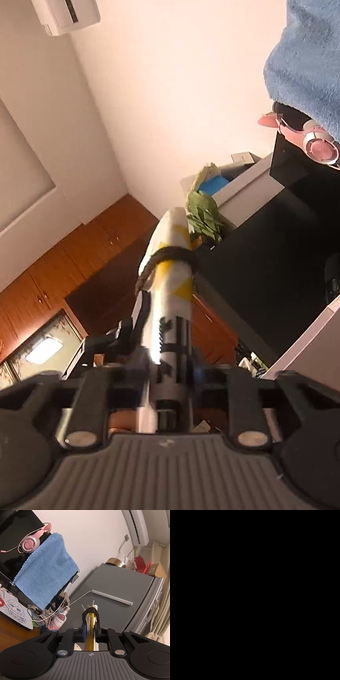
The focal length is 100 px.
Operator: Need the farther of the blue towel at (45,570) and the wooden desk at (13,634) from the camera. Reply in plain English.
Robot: The blue towel.
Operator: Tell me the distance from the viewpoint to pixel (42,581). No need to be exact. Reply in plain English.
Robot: 53 centimetres from the camera.
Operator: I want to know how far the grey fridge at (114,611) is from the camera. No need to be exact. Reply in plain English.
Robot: 53 centimetres.
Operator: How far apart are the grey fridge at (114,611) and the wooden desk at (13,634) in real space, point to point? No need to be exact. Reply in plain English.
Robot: Straight line: 51 centimetres.
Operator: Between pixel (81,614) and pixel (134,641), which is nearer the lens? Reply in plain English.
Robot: Pixel (134,641), by the look of it.
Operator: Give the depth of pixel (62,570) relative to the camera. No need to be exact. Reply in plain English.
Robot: It's about 59 centimetres away.
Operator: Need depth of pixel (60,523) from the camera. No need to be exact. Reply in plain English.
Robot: I'd estimate 57 centimetres.
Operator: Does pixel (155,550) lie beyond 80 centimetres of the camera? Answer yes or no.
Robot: Yes
